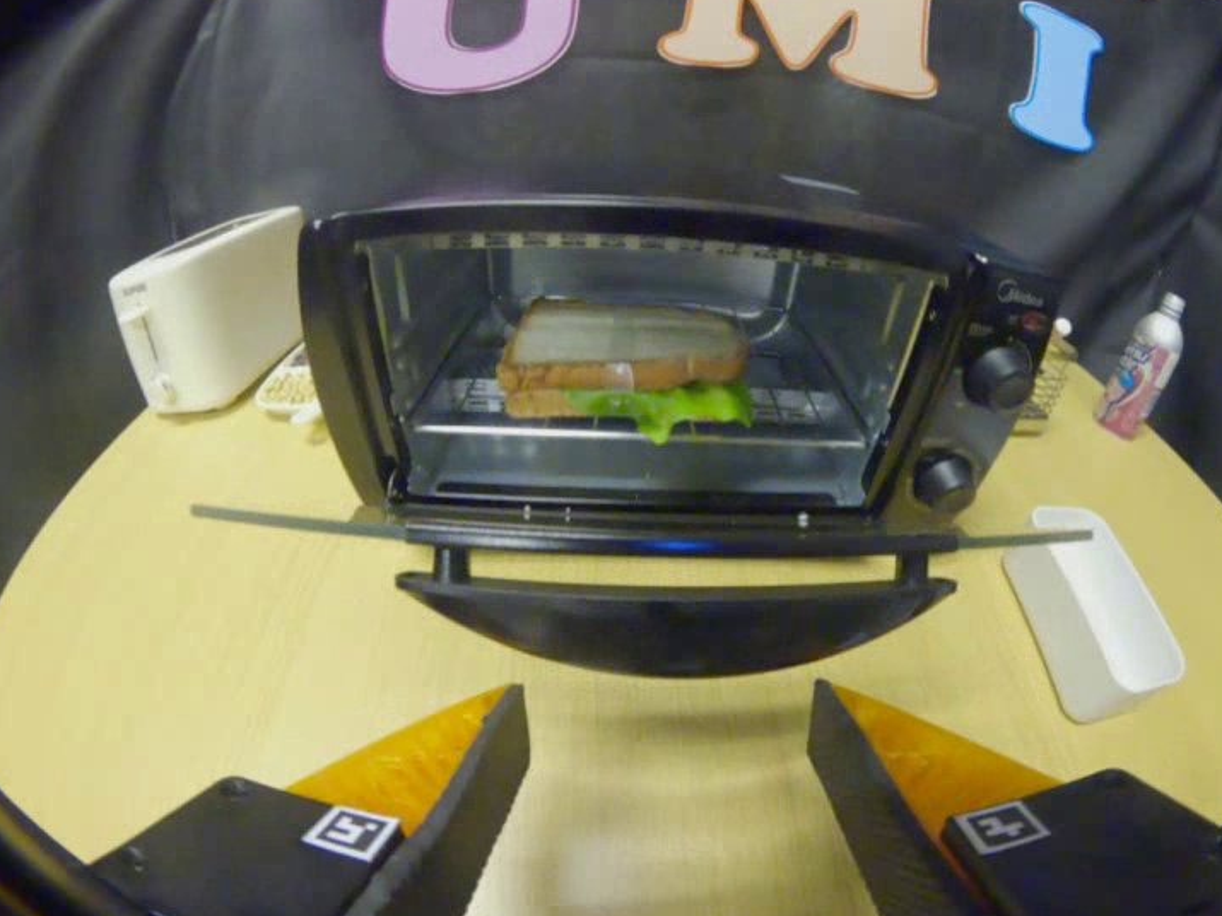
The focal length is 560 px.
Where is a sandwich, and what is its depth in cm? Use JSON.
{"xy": [641, 363], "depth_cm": 24.9}
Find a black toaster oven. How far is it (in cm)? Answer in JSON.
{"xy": [893, 315], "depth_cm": 25.0}
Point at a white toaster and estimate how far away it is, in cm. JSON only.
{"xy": [216, 320], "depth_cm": 31.8}
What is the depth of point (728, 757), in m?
0.20
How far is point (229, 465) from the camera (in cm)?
31.2
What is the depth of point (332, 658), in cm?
21.6
